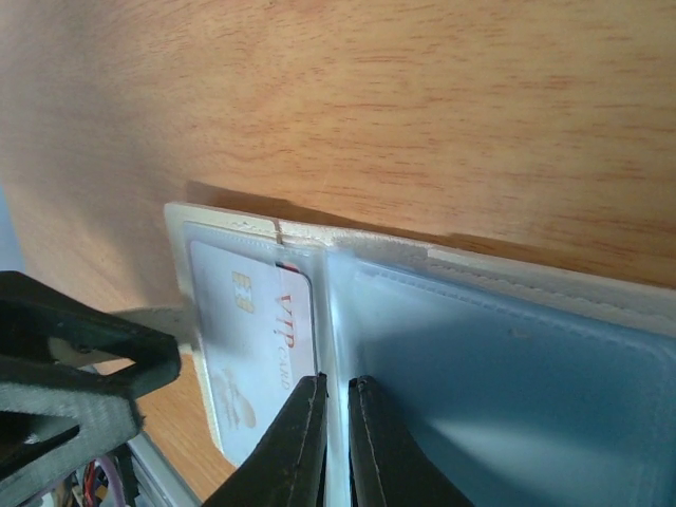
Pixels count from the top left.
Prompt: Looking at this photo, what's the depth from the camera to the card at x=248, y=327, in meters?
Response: 0.122

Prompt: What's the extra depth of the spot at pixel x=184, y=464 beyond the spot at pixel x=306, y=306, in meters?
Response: 0.144

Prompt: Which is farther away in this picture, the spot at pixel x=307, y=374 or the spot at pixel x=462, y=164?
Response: spot at pixel x=307, y=374

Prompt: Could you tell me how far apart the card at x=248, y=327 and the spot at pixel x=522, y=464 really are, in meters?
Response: 0.078

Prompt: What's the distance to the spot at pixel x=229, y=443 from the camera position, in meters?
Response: 0.151

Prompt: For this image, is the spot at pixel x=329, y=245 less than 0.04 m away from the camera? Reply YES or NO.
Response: NO

